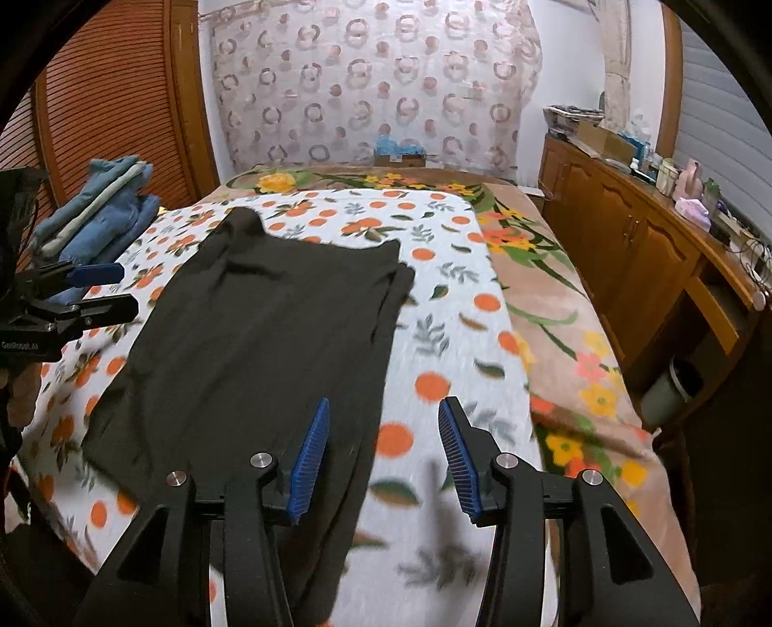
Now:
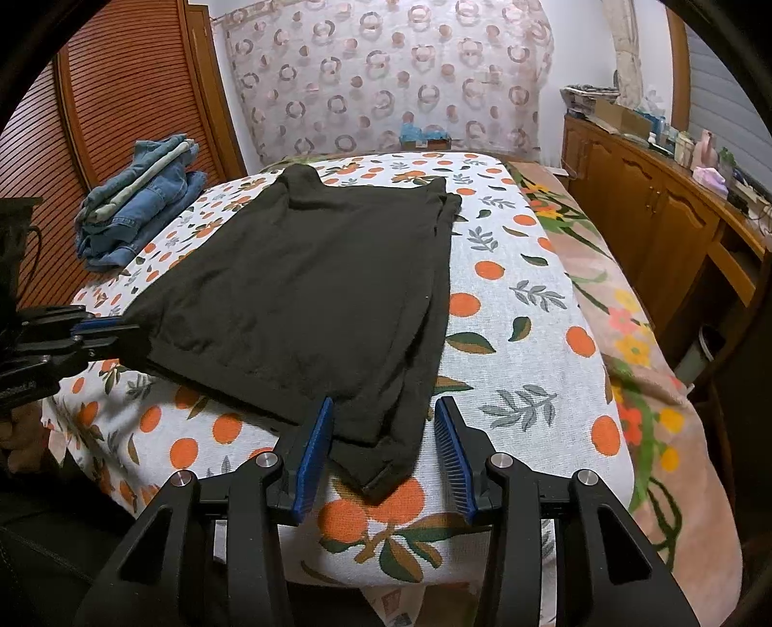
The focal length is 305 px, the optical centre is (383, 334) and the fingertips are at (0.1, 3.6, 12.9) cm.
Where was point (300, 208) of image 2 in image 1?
[239, 271]
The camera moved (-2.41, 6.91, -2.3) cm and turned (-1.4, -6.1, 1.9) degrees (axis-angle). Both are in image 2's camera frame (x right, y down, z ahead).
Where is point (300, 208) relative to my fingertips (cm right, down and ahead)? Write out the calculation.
Same point in image 1: (239, 271)
Lens distortion: too large to triangulate
Depth ~ 27.9 cm
Right of the camera ~ -8.3 cm
Down from the camera ~ -12.7 cm
From the fingertips = (right, down, depth) - fingertips = (-8.3, -12.7, 27.9) - (0.1, 3.6, 12.9) = (-8.4, -16.3, 15.0) cm
Between the fingers? no
